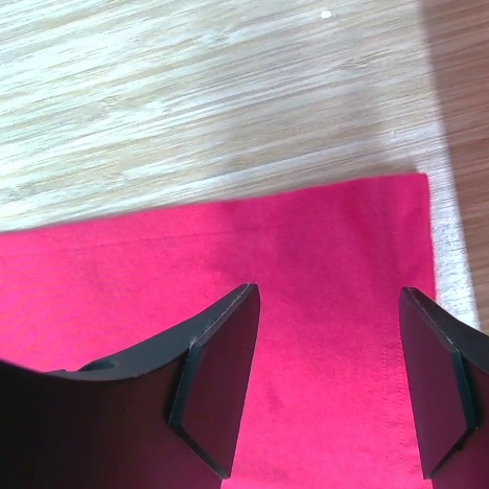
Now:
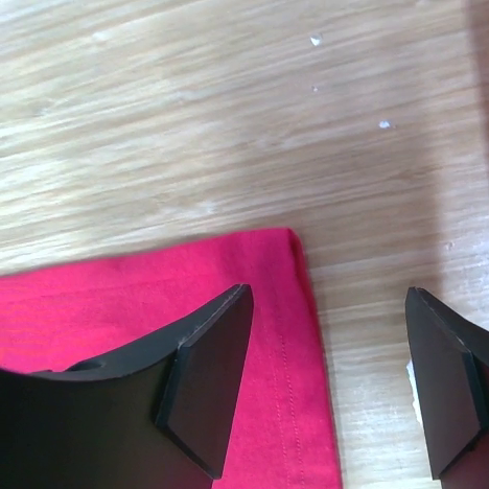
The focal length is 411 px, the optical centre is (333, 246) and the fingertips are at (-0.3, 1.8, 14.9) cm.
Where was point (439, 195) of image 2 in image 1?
[381, 84]
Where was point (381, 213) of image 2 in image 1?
[328, 104]
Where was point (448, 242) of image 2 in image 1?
[393, 130]
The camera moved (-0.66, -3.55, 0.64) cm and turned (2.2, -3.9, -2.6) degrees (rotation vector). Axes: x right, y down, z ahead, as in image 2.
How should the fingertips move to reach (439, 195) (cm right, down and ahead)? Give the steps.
Match in image 1: (381, 84)
Lens distortion: small
With the camera's turn undone = (381, 84) rotated by (-2.2, 3.9, 2.6) degrees = (416, 103)
Shift in y = 103 - 195 = -92 px
Pixels from centre = 103 - 246 = -143 px
Depth = (focal length · move down - pixels from centre · move ahead) / shift = (411 · (-3.55) - (-143) · 0.64) / (-92) = (-1459.05 - (-91.52)) / (-92) = -1367.53 / (-92) = 14.9 cm
Right of the camera = (x - centre x) · depth / focal length = (439 - 333) · 14.9 / 411 = 3.8 cm
Down from the camera = (y - centre y) · depth / focal length = (195 - 246) · 14.9 / 411 = -1.8 cm
Offset = (right, down, depth) - fingertips = (3.8, -1.8, 14.9) - (-0.3, 1.8, 14.9) = (4.1, -3.6, 0.0) cm
If I closed now, would that point be between the fingertips? no
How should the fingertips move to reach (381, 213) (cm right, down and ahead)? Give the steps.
Match in image 1: (328, 104)
Lens distortion: small
With the camera's turn undone = (328, 104) rotated by (-2.2, 3.9, 2.6) degrees = (362, 122)
Shift in y = 122 - 213 = -91 px
Pixels from centre = 122 - 246 = -124 px
Depth = (focal length · move down - pixels from centre · move ahead) / shift = (411 · (-3.55) - (-124) · 0.64) / (-91) = (-1459.05 - (-79.36)) / (-91) = -1379.69 / (-91) = 15.2 cm
Right of the camera = (x - centre x) · depth / focal length = (381 - 333) · 15.2 / 411 = 1.8 cm
Down from the camera = (y - centre y) · depth / focal length = (213 - 246) · 15.2 / 411 = -1.2 cm
Offset = (right, down, depth) - fingertips = (1.8, -1.2, 15.2) - (-0.3, 1.8, 14.9) = (2.1, -3.0, 0.3) cm
If I closed now, would that point be between the fingertips? no
